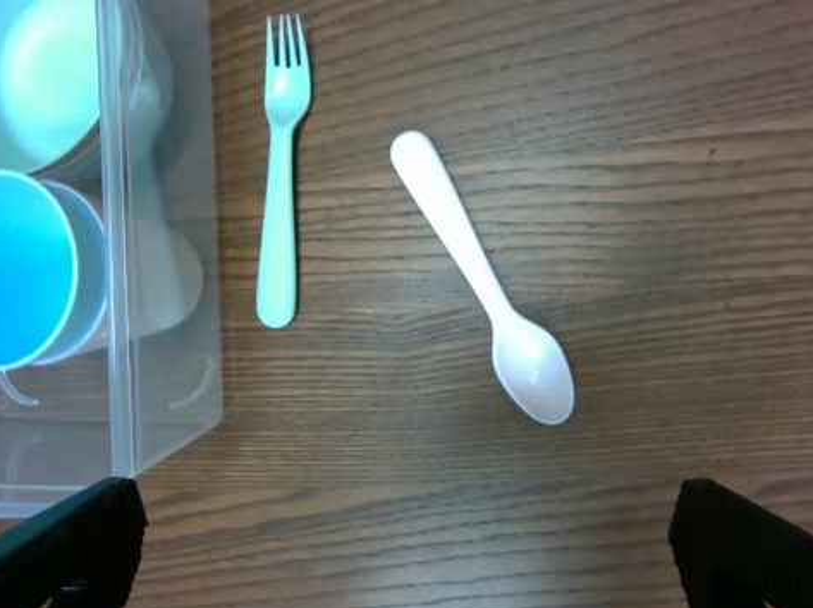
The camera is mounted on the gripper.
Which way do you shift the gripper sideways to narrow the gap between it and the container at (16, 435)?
left
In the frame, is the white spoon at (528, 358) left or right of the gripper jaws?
right
